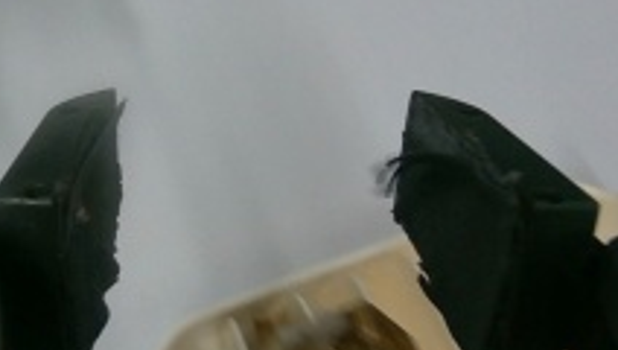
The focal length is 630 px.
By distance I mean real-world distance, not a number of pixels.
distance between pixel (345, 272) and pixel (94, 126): 20.1 centimetres
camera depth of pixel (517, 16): 42.0 centimetres
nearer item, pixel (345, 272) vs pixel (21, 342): pixel (21, 342)
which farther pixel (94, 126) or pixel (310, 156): pixel (310, 156)
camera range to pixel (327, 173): 34.8 centimetres
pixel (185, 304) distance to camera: 30.5 centimetres
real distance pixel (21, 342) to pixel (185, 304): 23.5 centimetres
